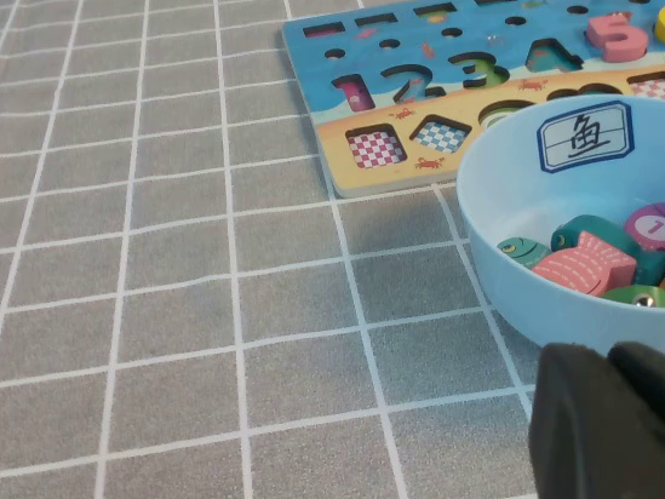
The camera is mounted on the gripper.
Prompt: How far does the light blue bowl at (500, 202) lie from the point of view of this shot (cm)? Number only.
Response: 30.4

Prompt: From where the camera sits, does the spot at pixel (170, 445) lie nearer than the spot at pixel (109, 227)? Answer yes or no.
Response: Yes

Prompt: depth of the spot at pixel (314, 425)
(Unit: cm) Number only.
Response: 25.0

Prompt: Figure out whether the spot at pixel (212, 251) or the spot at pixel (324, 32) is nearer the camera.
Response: spot at pixel (212, 251)

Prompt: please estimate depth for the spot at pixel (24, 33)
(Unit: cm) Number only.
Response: 50.5

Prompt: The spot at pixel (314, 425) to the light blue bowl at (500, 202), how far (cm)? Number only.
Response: 12.2

